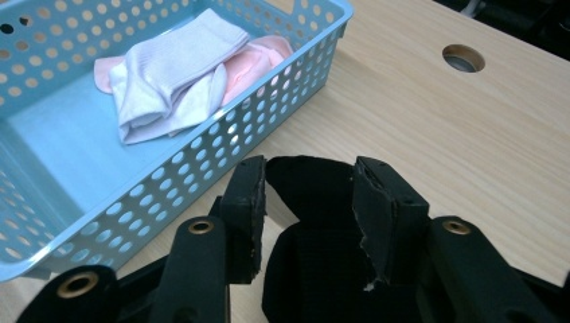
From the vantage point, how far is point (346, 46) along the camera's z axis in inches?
13.65

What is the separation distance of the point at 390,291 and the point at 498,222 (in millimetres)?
118

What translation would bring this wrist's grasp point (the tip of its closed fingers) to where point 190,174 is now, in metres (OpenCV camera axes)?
(-0.074, 0.000, 0.091)

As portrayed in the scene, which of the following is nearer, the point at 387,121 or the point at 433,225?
the point at 433,225

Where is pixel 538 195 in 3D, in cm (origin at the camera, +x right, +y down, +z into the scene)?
(22.7, 3.0, 25.8)

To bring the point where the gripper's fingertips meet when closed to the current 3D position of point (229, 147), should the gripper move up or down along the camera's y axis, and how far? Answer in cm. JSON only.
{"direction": "up", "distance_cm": 2.0}

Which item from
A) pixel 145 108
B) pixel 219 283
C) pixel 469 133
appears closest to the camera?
pixel 219 283

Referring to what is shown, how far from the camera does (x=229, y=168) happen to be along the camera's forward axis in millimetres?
250

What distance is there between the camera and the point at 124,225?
0.578ft

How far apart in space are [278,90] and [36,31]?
21.7cm

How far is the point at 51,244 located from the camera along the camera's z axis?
0.455 ft

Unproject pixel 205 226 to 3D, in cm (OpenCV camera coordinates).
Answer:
(-1.9, 1.6, 7.2)

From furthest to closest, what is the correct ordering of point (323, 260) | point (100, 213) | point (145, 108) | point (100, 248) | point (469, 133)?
point (469, 133) → point (145, 108) → point (323, 260) → point (100, 248) → point (100, 213)

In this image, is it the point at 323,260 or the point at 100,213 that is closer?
the point at 100,213

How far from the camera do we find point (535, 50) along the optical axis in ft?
1.177

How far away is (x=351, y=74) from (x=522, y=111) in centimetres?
18.4

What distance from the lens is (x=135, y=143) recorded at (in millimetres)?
263

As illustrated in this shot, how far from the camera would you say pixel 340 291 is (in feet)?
0.669

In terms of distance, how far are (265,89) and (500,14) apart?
69.24 inches

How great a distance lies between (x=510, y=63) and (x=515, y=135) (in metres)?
0.111

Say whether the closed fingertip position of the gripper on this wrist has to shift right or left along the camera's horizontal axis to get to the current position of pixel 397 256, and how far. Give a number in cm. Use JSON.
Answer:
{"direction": "right", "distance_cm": 2.0}

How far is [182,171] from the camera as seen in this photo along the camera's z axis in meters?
0.193

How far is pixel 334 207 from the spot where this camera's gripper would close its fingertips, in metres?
0.132

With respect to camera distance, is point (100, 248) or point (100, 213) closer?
point (100, 213)

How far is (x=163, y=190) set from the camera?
0.619ft

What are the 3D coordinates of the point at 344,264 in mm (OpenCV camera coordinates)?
(45, 75, 213)

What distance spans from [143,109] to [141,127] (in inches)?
0.89
